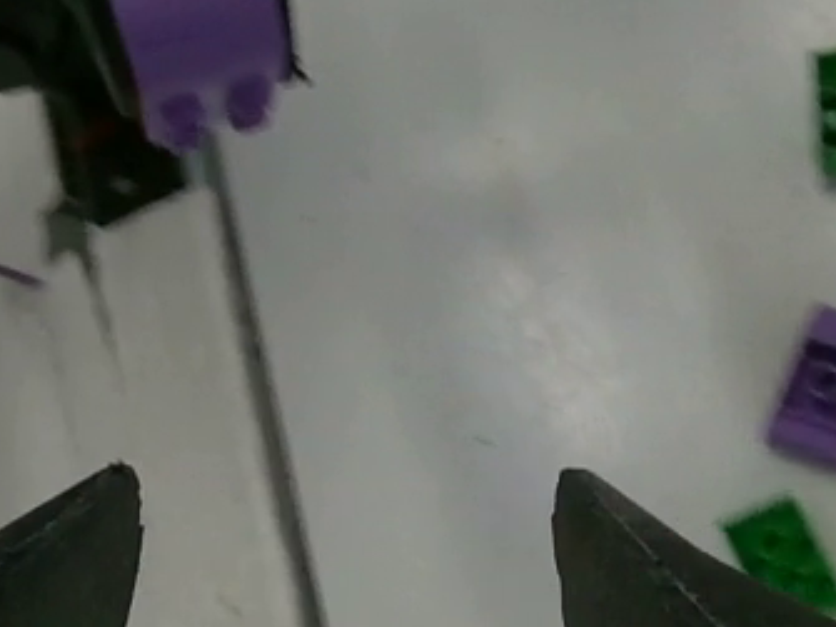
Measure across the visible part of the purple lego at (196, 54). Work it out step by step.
Real size ≈ 3.3 cm
Opposite edges: (135, 72), (286, 30)
Apparent size = √((286 - 135)² + (72 - 30)²) = 157 px
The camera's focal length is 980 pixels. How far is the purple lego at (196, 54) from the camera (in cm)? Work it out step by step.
Depth = focal length × real size / apparent size = 980 × 3.3 / 157 = 20.6 cm
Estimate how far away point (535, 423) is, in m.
0.461
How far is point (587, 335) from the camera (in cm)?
45.5
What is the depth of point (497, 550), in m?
0.460
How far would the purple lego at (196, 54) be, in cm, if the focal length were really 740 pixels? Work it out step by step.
Depth = focal length × real size / apparent size = 740 × 3.3 / 157 = 15.6 cm
